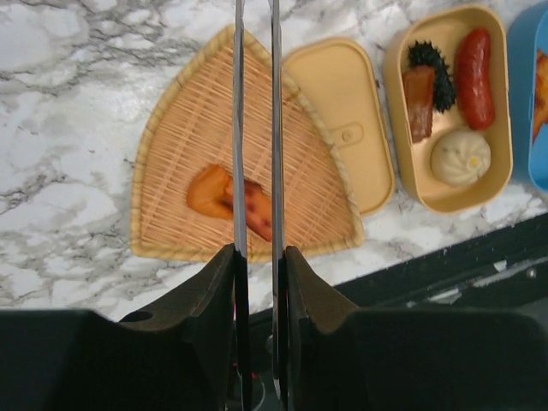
[request] To group a napkin with the red sausage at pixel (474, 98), which side of the photo, right or left, should it be placed on?
[reply] right
[request] To get the red sausage more centred, should the arm rotate the camera a bit right?
[reply] yes
[request] If you stood where the camera is, facing the same way, which way, left or right, would you turn your head to look straight at the wicker tray at pixel (187, 134)?
[reply] left
[request] If the wicker tray at pixel (187, 134) were pushed directly away from the centre of the photo, which way would it move in the image, right or left?
[reply] left
